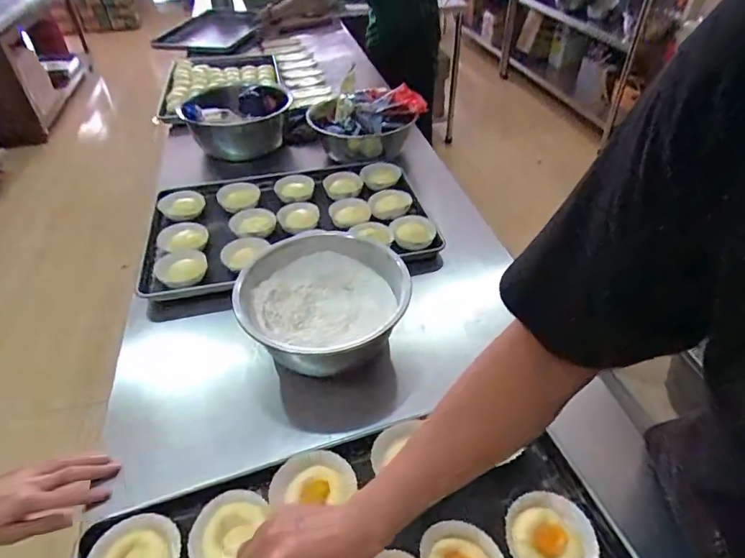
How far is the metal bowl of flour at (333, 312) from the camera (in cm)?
77.6
